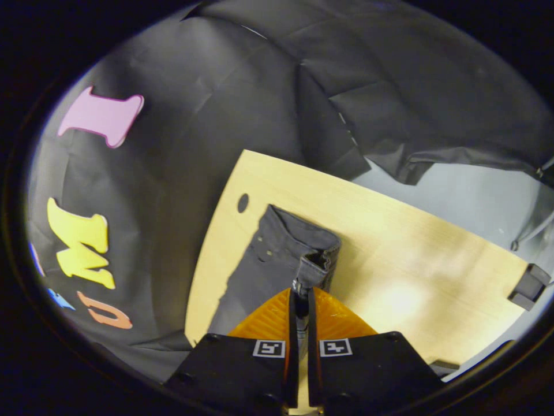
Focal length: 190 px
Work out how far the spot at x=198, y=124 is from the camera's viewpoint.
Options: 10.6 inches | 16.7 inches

16.7 inches

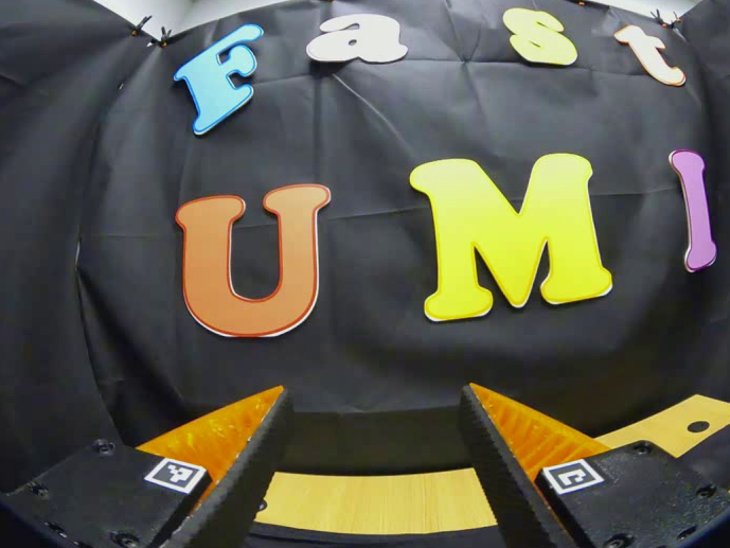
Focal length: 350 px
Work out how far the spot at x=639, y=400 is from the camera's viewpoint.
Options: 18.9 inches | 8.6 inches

18.9 inches

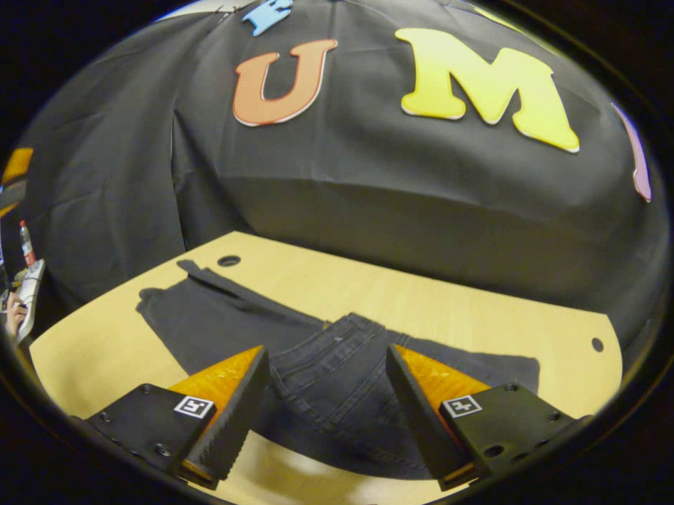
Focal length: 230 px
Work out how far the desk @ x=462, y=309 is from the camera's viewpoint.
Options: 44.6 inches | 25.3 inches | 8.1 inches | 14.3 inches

14.3 inches

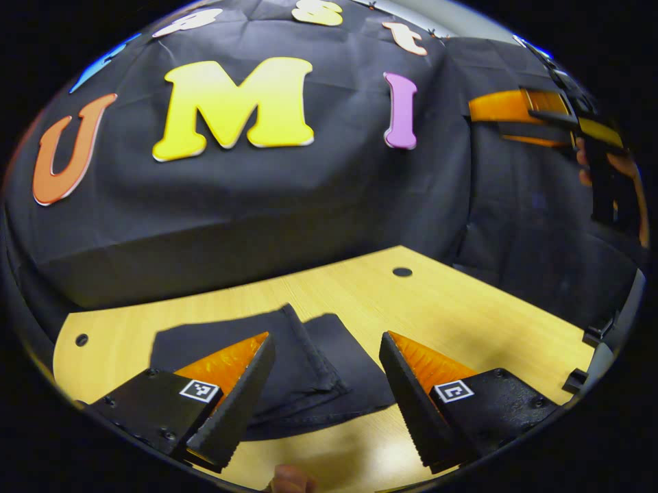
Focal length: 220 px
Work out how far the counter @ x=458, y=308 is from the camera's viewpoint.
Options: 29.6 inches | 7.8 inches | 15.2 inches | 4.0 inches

15.2 inches

